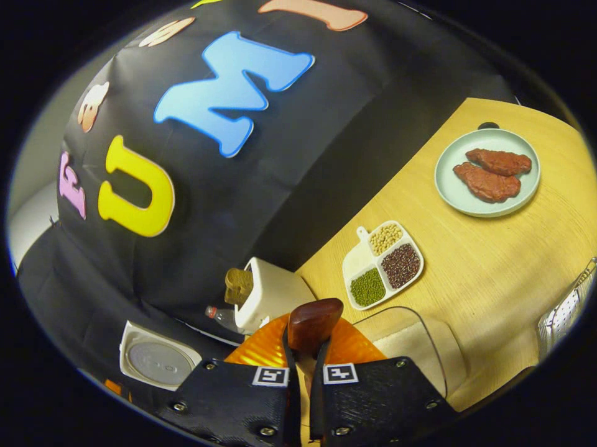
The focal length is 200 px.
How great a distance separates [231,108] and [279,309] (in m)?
0.482

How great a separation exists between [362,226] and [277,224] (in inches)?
8.27

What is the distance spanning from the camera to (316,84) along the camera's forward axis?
32.5cm

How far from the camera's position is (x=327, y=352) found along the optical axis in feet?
0.263

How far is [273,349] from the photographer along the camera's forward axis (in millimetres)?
83

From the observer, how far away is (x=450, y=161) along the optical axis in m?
0.273

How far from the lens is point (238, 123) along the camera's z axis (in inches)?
14.71

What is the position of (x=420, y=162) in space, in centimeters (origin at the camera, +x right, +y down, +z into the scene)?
(27.2, -15.7, 37.2)

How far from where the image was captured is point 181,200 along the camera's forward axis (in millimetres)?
459

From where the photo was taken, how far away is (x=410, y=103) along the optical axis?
0.325 m

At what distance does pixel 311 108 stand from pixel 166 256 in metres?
0.652

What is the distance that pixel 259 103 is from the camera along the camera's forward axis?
35.2 cm

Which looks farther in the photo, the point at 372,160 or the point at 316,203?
the point at 316,203

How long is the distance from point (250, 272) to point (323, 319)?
1.216ft

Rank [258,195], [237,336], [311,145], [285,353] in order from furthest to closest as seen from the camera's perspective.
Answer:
[237,336], [258,195], [311,145], [285,353]

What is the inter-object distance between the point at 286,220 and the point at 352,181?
0.191 m

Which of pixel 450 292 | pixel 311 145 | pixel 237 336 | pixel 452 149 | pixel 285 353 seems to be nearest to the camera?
pixel 285 353

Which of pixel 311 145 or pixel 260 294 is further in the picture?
pixel 311 145

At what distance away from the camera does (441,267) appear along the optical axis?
0.233 m

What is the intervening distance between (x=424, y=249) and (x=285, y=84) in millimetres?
452

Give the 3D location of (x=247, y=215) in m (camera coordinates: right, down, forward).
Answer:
(-0.127, -0.024, 0.484)

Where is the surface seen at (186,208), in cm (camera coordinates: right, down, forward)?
(-29.6, -4.7, 47.1)
